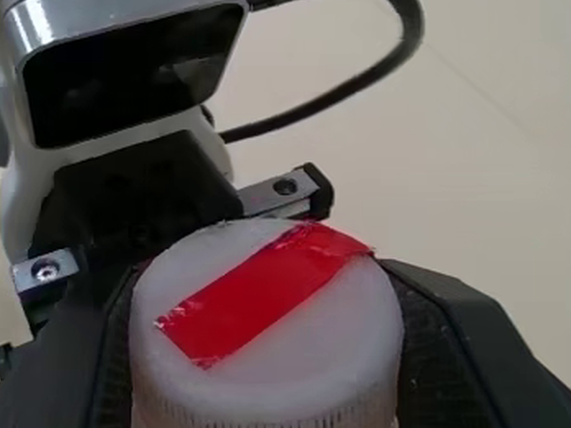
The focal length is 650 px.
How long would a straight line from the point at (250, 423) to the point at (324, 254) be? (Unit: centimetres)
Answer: 2.6 cm
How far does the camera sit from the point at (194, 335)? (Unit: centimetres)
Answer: 8.3 cm
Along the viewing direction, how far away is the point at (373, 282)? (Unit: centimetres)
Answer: 9.1 cm
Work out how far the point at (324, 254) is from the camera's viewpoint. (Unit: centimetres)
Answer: 9.3 cm
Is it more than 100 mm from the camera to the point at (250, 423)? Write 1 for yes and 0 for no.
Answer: 0
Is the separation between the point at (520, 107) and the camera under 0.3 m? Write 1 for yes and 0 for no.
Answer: 0
